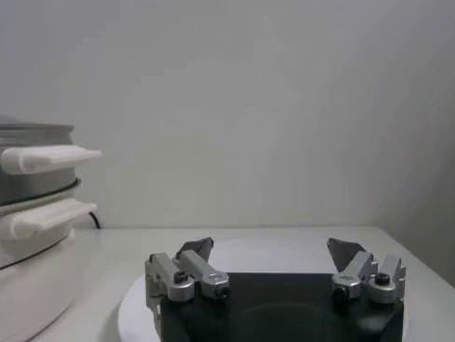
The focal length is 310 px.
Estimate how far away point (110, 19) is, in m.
0.608
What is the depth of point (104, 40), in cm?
61.5
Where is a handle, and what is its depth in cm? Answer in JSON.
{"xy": [23, 161], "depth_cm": 26.6}
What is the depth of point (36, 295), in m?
0.304
